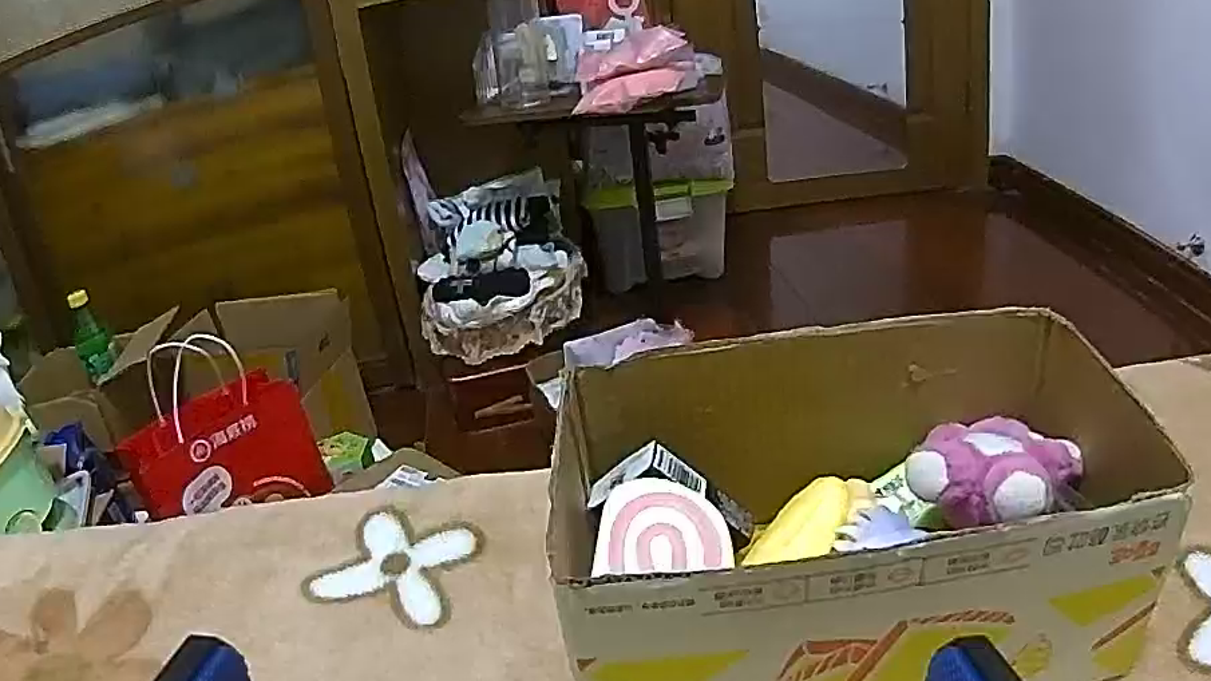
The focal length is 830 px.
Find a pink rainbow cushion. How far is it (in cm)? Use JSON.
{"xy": [661, 534], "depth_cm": 30.9}
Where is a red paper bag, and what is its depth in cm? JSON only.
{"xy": [226, 447], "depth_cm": 92.1}
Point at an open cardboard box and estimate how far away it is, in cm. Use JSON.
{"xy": [882, 621], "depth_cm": 26.7}
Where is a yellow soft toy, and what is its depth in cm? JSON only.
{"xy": [815, 521], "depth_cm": 31.7}
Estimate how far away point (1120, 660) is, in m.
0.289
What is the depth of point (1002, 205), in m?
1.980
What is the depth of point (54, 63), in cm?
113.9
